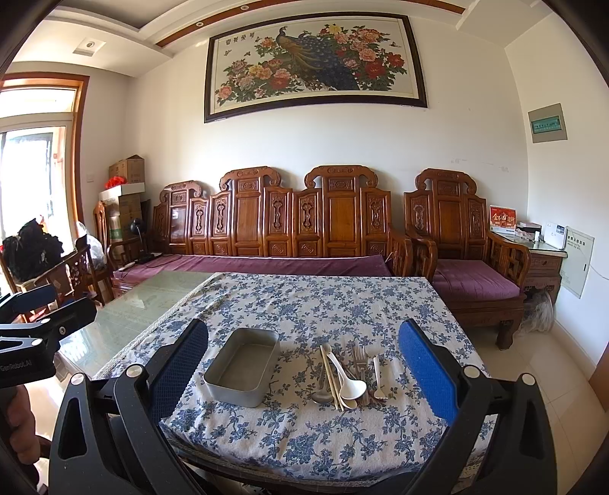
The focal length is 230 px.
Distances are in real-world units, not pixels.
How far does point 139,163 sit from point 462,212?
2940 mm

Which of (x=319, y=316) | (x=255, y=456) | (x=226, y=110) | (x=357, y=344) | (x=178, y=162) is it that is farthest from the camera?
(x=178, y=162)

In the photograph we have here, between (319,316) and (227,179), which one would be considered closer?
(319,316)

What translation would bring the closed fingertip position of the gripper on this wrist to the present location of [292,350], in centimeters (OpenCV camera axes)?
(-2.9, 20.1, 43.8)

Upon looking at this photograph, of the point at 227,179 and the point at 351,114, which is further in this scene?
the point at 227,179

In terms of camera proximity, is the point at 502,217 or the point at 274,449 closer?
the point at 274,449

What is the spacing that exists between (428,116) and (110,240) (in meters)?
2.849

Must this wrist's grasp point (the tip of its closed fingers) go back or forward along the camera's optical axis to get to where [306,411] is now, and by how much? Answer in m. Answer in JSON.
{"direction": "forward", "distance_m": 0.251}

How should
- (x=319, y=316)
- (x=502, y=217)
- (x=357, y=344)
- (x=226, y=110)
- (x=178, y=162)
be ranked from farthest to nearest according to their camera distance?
(x=178, y=162) → (x=226, y=110) → (x=502, y=217) → (x=319, y=316) → (x=357, y=344)

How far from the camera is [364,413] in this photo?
0.364 meters

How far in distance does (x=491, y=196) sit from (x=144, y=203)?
318.2 centimetres

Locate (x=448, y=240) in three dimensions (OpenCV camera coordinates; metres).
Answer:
(1.050, -0.121, 1.460)

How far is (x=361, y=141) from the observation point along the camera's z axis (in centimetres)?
152.0

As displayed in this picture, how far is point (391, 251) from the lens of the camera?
142.5 cm

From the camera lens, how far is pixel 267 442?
309 mm

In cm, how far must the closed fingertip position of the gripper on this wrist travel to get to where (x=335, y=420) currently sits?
35.3

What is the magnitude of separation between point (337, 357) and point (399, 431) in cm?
25.0

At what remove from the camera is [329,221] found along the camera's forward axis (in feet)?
5.358

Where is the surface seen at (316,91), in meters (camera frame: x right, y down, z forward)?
(0.103, -1.244, 1.443)

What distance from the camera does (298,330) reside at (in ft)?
2.127

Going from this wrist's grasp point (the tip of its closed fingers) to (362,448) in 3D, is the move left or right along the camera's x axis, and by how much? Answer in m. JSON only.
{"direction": "right", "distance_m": 0.099}

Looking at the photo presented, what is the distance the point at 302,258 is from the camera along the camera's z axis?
1626 millimetres

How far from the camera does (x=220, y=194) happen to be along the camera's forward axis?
70.49 inches

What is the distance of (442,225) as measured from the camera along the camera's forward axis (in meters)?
1.466

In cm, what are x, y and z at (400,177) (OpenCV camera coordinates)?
(70.8, -57.8, 153.4)

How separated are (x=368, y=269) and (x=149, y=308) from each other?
1.160m

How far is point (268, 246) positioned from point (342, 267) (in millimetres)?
611
